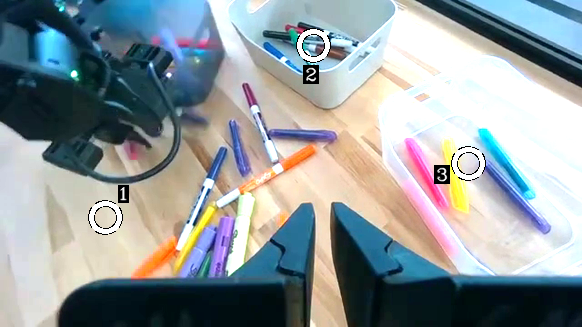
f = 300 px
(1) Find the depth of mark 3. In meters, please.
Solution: 0.328 meters
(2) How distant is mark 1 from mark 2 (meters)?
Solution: 0.366 meters
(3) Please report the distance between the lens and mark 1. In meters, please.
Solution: 0.377 meters
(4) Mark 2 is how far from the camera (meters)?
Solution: 0.430 meters
